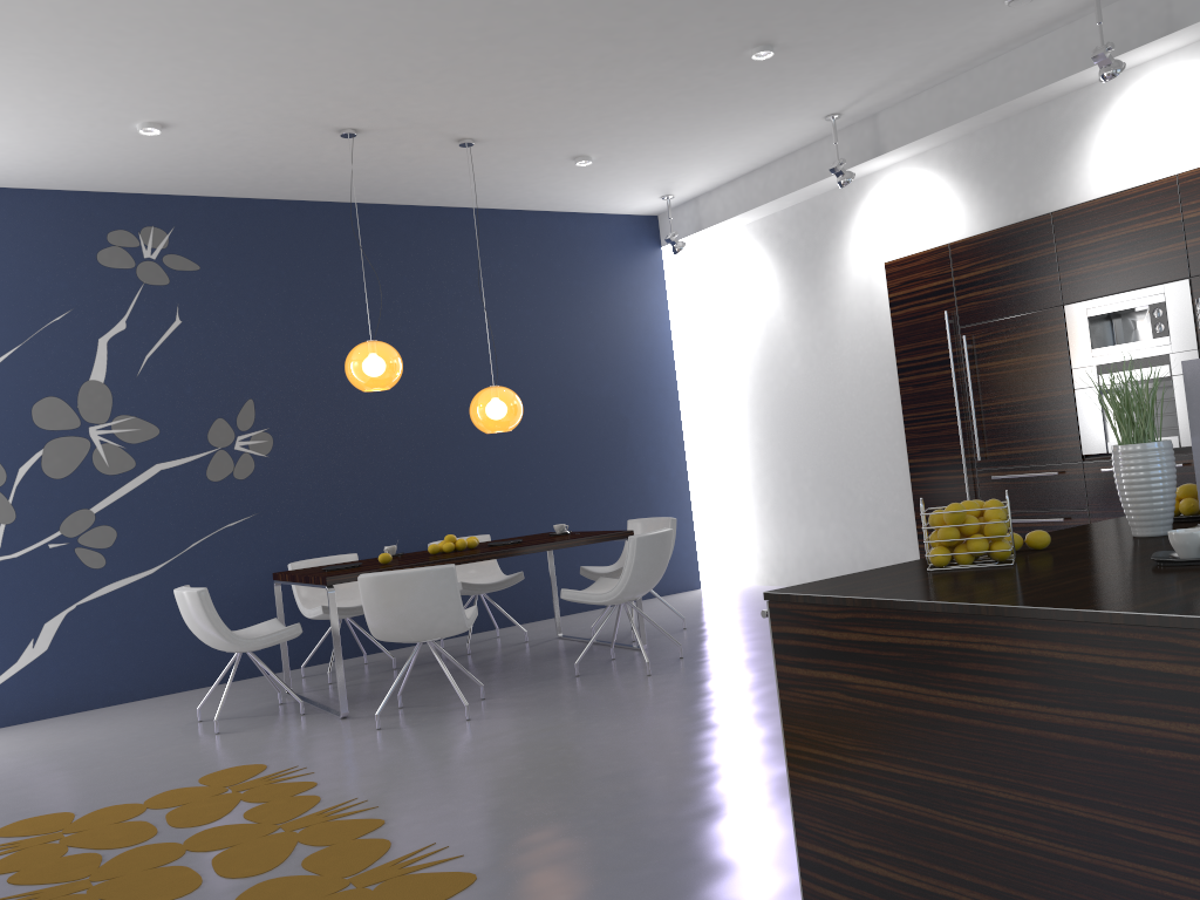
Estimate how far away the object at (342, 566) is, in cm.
627.4
